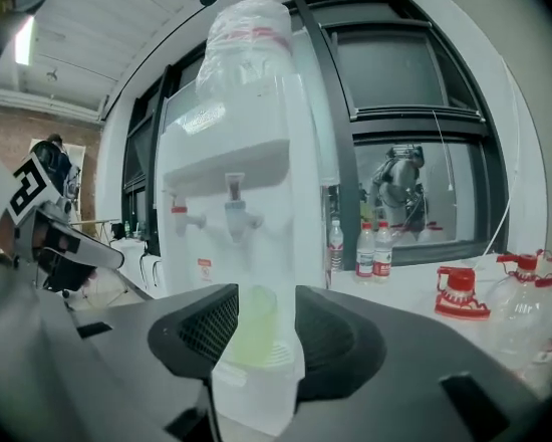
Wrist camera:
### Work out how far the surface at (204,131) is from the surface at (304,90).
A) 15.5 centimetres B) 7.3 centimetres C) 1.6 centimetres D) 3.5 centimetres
A

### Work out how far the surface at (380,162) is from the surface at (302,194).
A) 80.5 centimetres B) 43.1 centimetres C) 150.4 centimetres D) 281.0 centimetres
A

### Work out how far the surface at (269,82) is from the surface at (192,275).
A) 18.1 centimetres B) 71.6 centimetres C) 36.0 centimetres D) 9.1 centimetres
C

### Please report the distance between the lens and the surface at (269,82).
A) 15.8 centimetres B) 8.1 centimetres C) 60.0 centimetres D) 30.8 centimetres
A

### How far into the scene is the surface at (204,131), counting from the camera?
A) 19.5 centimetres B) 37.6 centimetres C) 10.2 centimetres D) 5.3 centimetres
A

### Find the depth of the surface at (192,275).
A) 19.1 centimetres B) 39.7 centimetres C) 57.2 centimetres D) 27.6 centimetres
D

